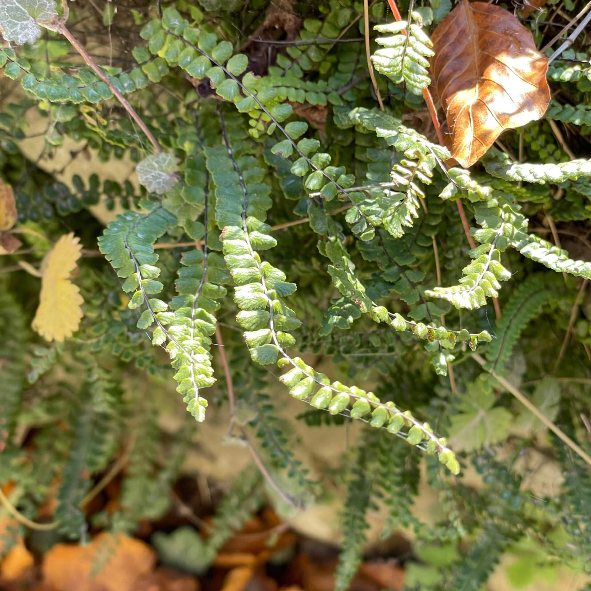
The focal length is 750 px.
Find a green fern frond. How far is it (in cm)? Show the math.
Position in the image: (405, 54)
Edges: (396, 22), (415, 94)
Span in pixels = √((415 - 396)² + (94 - 22)²) = 74 px
Actual span ≈ 2.2 cm
Distance = focal length × actual span / span in pixels = 750 × 2.2 / 74 = 22.3 cm
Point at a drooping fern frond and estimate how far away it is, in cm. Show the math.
Position in the image: (271, 295)
Edges: (206, 150), (451, 469)
Span in pixels = √((451 - 206)² + (469 - 150)²) = 402 px
Actual span ≈ 11.6 cm
Distance = focal length × actual span / span in pixels = 750 × 11.6 / 402 = 21.6 cm
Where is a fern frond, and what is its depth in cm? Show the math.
Position in the image: (141, 278)
Edges: (125, 214), (203, 418)
Span in pixels = √((203 - 125)² + (418 - 214)²) = 218 px
Actual span ≈ 6.5 cm
Distance = focal length × actual span / span in pixels = 750 × 6.5 / 218 = 22.4 cm
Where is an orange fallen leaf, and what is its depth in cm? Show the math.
Position in the image: (59, 291)
Edges: (54, 339), (66, 235)
Span in pixels = √((66 - 54)² + (339 - 235)²) = 105 px
Actual span ≈ 3.9 cm
Distance = focal length × actual span / span in pixels = 750 × 3.9 / 105 = 27.9 cm
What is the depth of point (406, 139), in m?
0.222
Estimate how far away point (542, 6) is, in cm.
25.0
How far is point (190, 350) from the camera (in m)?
0.214
